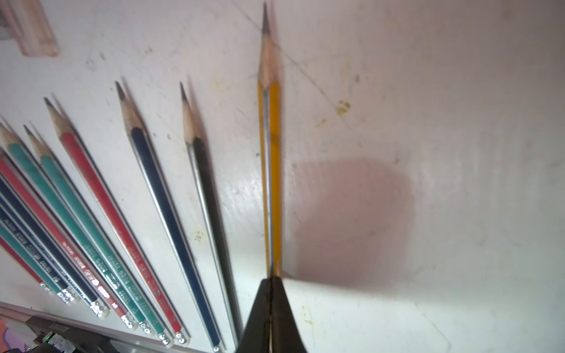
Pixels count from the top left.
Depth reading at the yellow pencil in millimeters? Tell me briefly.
Close to 67 mm.
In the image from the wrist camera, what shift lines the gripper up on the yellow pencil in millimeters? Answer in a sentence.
Translate 3 mm left and 85 mm up.
